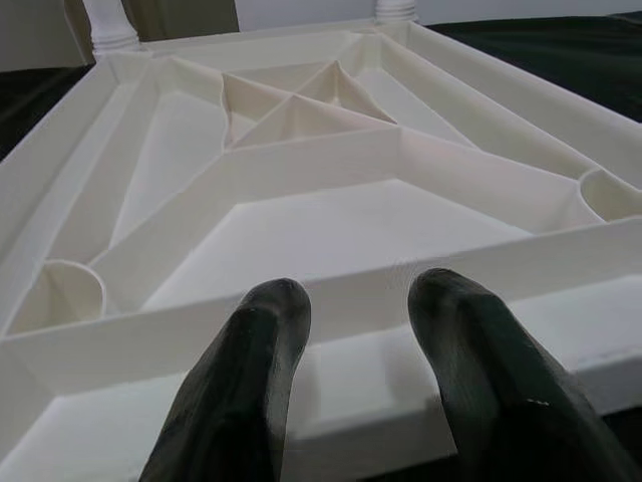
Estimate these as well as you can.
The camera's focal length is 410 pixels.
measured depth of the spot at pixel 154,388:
136 mm.
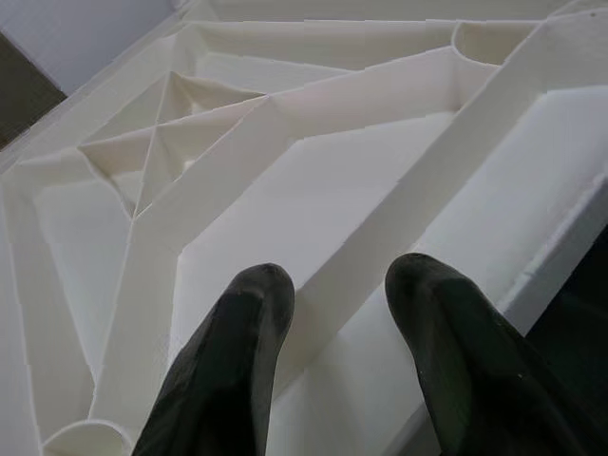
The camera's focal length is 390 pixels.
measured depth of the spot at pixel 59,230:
283 mm.
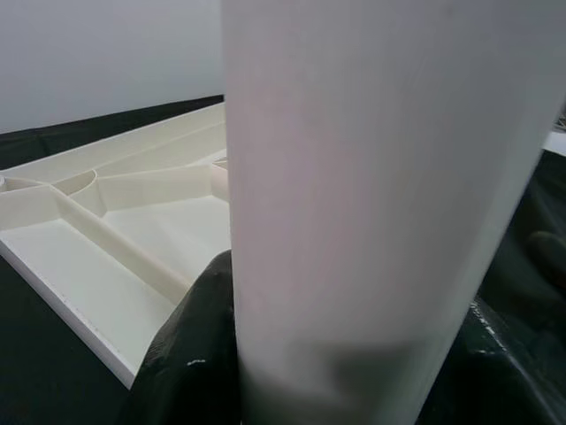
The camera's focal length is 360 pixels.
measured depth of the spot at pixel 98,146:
322 mm.
